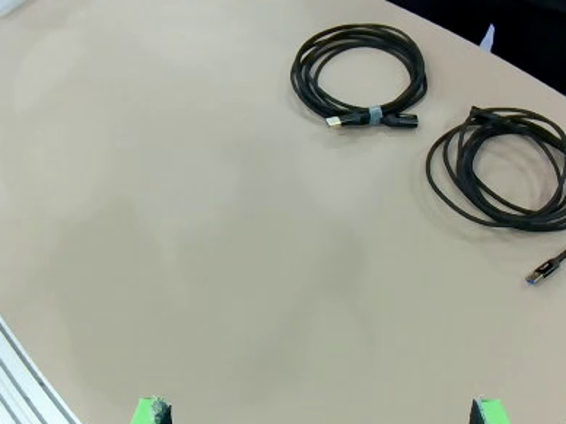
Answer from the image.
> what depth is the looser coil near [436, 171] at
Roughly 515 millimeters.
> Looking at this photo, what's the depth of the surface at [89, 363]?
Estimated at 455 millimeters.
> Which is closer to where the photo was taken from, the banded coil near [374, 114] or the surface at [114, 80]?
The banded coil near [374, 114].
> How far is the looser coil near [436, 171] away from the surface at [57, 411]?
I'd say 528 millimeters.
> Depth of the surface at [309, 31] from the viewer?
The depth is 642 millimeters.
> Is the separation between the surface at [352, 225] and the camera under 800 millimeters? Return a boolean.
True
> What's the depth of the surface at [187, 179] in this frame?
545 millimeters.
